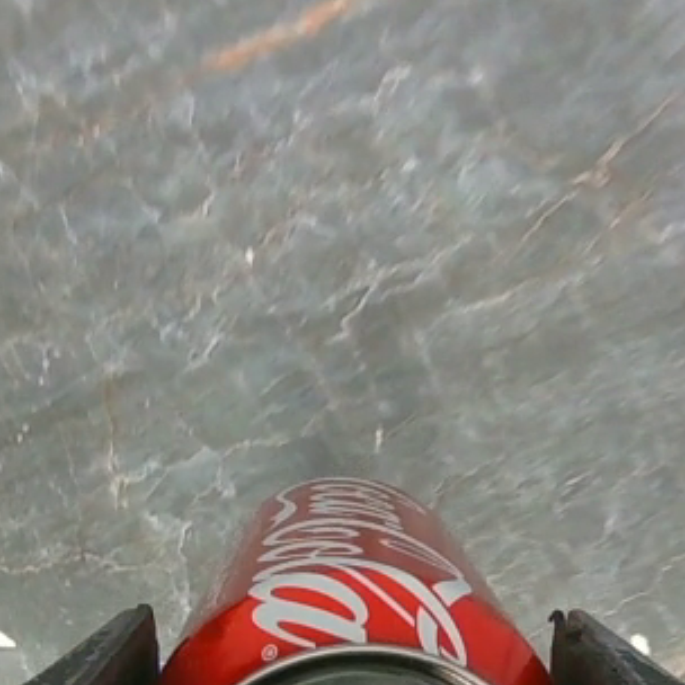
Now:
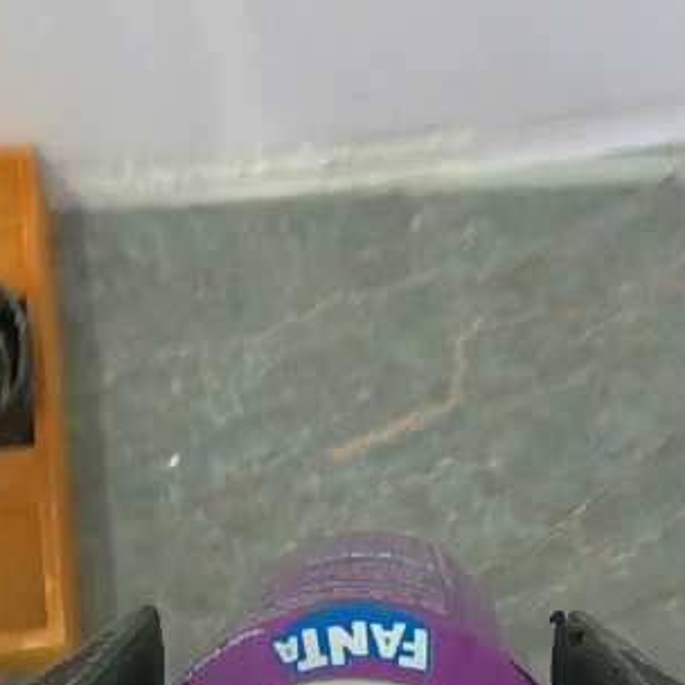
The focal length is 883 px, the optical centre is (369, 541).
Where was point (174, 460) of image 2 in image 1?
out of view
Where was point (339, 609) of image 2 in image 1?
moved
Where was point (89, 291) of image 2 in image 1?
out of view
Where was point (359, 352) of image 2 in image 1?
out of view
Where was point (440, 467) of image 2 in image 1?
[392, 82]
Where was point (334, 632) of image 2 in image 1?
moved
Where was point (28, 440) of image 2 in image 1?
out of view
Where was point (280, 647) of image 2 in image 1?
moved
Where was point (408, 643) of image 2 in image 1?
moved
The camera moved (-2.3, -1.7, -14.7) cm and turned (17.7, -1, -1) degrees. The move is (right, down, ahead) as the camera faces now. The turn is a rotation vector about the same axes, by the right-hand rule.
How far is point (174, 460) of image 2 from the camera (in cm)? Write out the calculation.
Match in image 1: out of view, so can't triangulate
Estimated depth ≈ 44.9 cm
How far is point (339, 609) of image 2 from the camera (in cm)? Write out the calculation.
Match in image 1: it moved, so can't triangulate
Estimated depth ≈ 11.2 cm
